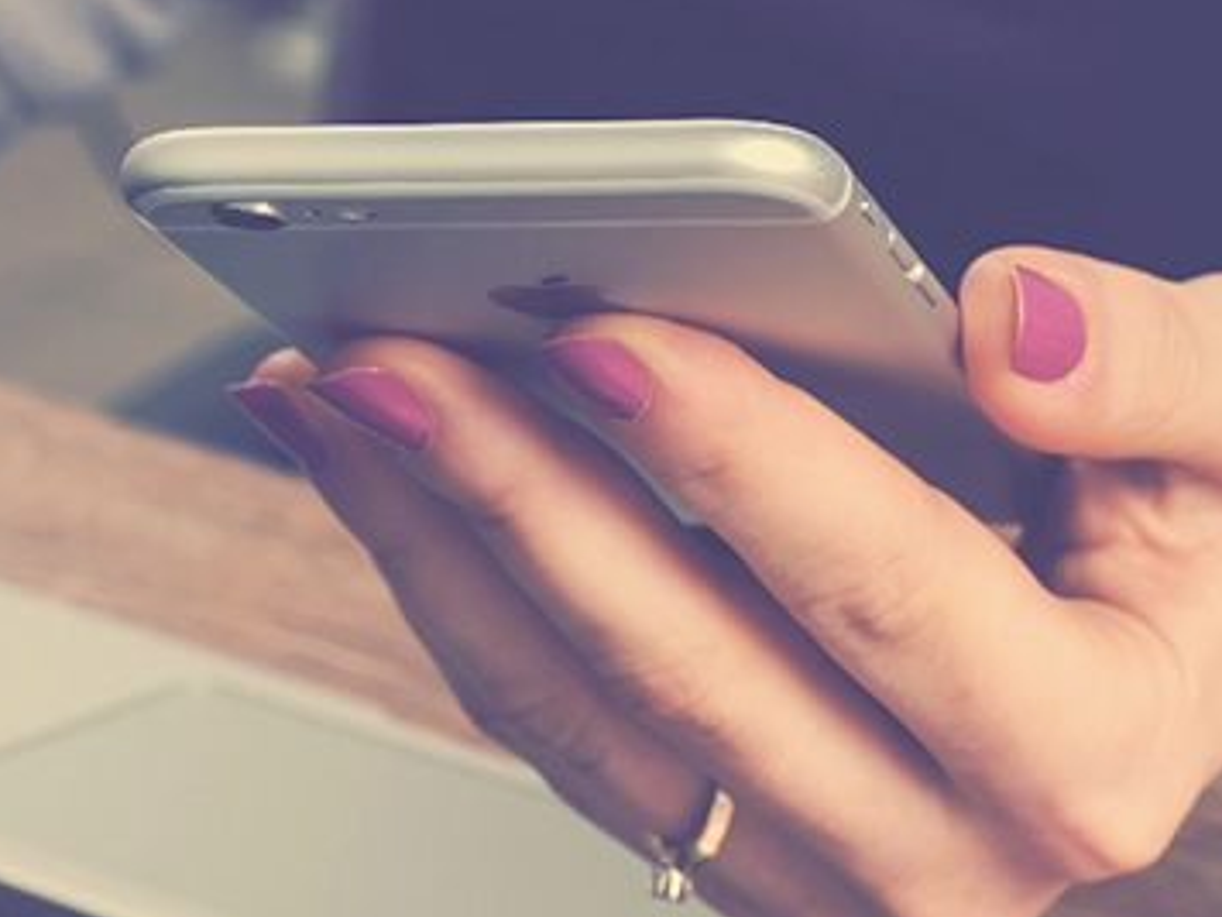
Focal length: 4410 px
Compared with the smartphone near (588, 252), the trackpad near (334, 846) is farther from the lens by 134 mm.
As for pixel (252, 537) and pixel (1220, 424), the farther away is pixel (252, 537).
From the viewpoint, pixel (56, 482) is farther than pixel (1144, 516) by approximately 215 mm.
